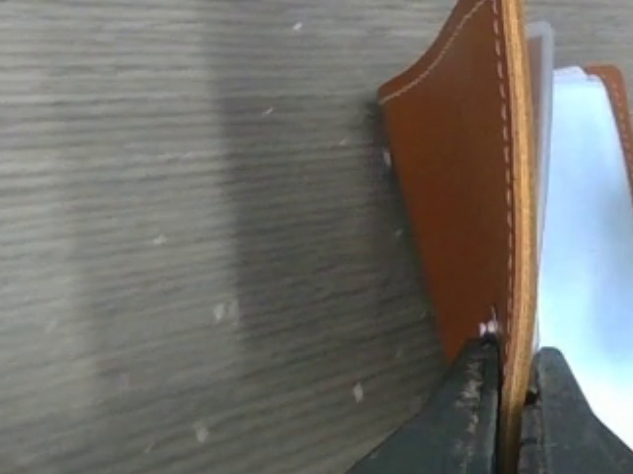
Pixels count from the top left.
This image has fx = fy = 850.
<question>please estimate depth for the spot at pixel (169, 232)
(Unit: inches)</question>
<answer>6.5</answer>
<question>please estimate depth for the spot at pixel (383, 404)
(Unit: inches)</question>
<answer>7.2</answer>
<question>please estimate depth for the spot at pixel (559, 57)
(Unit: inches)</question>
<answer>9.1</answer>
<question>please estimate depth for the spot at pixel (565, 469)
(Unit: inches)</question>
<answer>3.3</answer>
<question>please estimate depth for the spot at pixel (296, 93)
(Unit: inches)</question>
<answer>7.2</answer>
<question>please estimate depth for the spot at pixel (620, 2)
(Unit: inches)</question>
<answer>9.9</answer>
